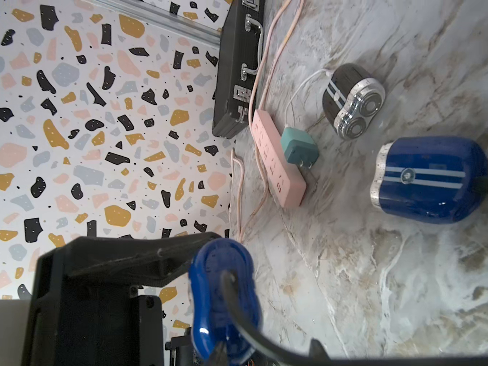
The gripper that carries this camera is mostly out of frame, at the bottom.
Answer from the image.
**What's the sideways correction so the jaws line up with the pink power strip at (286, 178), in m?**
right: 0.023 meters

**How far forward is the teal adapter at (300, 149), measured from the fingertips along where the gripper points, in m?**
0.251 meters

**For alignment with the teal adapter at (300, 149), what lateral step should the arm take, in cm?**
right: 4.0 centimeters

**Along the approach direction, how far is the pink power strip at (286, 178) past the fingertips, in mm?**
263 millimeters

